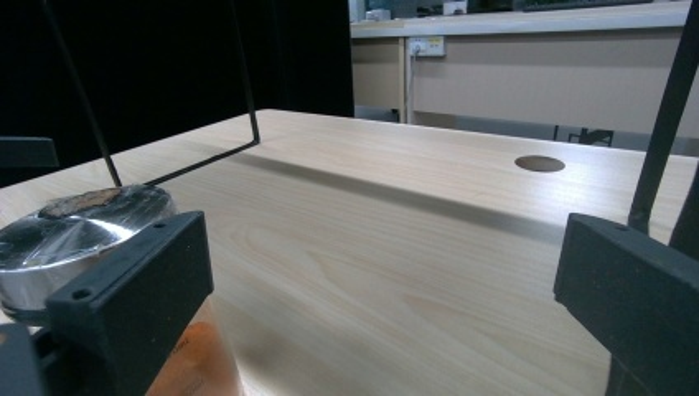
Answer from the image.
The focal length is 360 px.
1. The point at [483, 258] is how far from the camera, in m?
Roughly 0.243 m.
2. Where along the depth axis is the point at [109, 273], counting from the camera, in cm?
The point at [109, 273] sits about 6.2 cm away.
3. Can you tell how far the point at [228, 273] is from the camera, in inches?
About 9.7 in from the camera.
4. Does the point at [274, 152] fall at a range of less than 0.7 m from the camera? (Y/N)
Y
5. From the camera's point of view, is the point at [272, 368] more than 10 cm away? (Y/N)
Y
